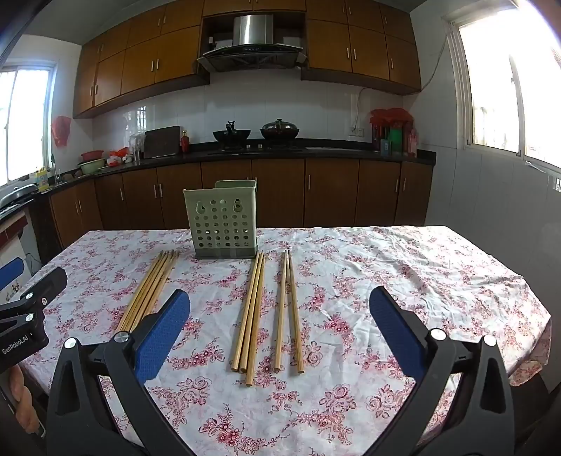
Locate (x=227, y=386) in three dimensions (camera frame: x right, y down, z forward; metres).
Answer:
(-0.055, 0.165, 0.176)

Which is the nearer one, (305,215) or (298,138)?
(305,215)

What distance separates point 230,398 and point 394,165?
1.786m

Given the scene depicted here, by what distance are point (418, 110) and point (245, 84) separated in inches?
67.34

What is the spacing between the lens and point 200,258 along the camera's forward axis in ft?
1.366

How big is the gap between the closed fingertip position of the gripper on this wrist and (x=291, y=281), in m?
0.222

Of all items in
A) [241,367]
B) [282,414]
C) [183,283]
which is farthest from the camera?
[183,283]

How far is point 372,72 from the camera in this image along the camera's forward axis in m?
1.391

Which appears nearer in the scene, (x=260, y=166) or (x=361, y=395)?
(x=361, y=395)

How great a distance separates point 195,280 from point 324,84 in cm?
213.5

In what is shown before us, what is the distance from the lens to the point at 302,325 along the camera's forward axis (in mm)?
263

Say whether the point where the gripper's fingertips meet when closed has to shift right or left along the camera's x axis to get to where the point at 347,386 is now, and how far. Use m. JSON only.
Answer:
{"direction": "right", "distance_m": 0.070}

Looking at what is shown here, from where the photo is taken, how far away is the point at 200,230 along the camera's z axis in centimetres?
39.8

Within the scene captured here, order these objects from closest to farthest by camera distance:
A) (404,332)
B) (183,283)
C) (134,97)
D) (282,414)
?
(404,332)
(282,414)
(183,283)
(134,97)

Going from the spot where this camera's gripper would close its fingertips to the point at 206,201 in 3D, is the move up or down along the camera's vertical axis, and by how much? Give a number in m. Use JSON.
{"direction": "up", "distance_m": 0.083}

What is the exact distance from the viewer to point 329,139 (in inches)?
77.28

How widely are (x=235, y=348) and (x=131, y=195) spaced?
1798mm

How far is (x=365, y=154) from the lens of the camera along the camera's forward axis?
60.20 inches

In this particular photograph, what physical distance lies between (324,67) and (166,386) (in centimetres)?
197.6

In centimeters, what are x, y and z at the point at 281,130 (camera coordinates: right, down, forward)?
(0.8, -75.4, 156.5)

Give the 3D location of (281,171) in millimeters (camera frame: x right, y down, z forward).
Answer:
(8, -405, 1513)

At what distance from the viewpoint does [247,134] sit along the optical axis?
5.391 ft

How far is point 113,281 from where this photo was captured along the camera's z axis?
31.6 centimetres

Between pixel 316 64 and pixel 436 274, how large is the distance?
5.738 ft

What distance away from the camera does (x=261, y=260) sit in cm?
40.8

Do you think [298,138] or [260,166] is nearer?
[260,166]

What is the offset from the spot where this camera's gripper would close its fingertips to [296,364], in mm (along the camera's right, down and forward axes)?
(17, 116, 77)
